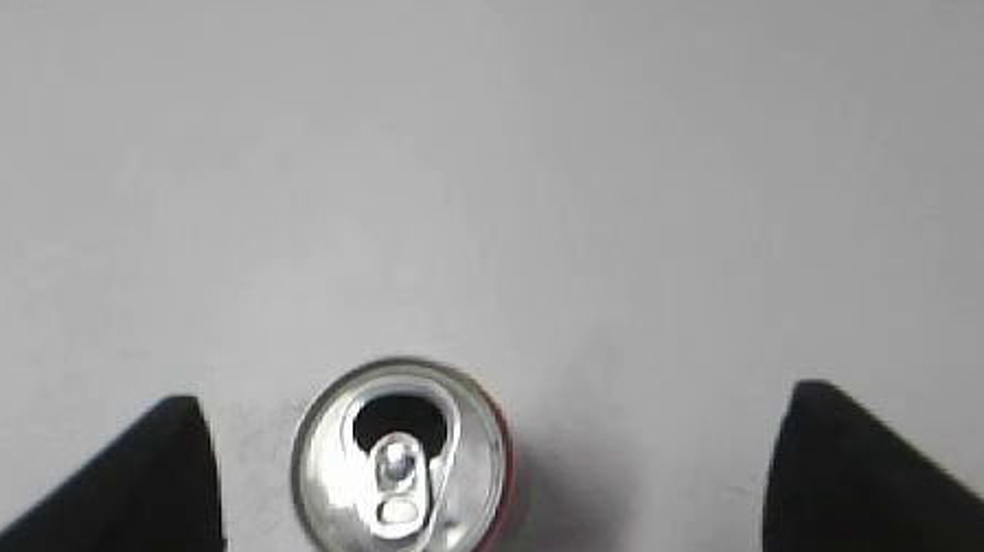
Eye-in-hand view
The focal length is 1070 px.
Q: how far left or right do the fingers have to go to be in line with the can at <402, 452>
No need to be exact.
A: Left by 2 cm
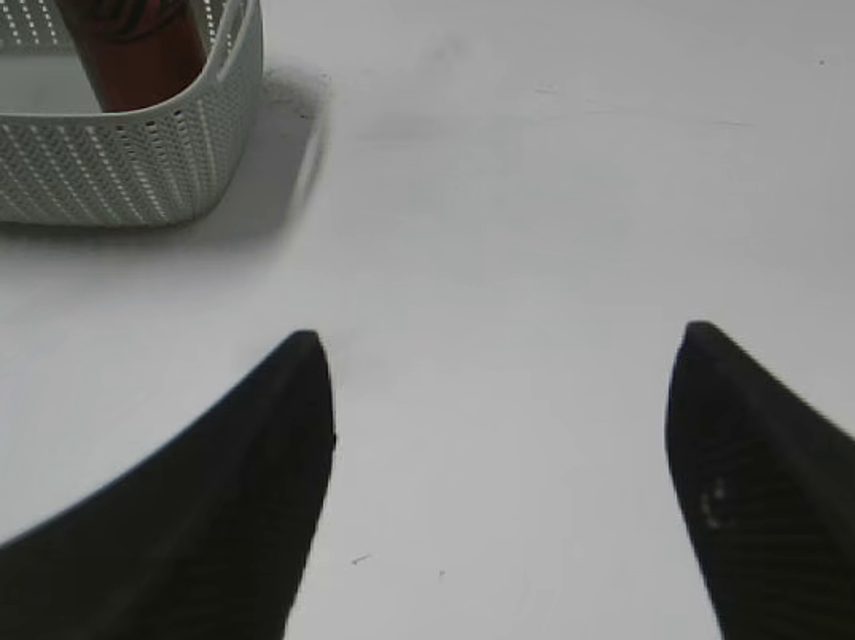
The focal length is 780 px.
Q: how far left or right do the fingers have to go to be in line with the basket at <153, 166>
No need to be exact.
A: Left by 15 cm
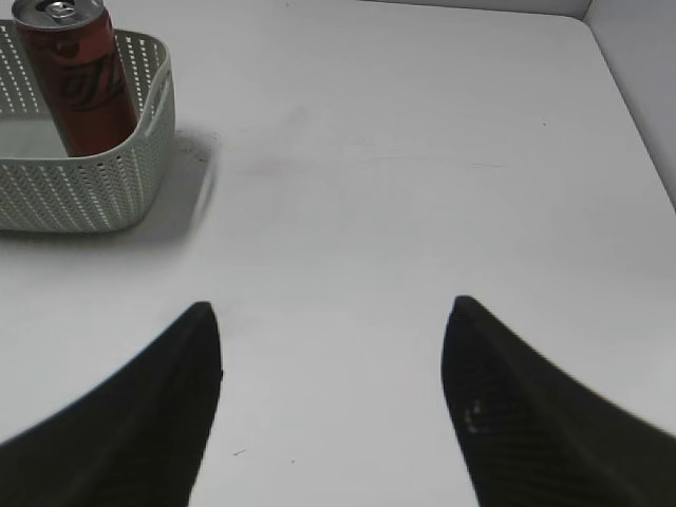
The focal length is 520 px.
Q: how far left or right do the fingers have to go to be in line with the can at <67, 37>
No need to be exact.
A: Left by 15 cm
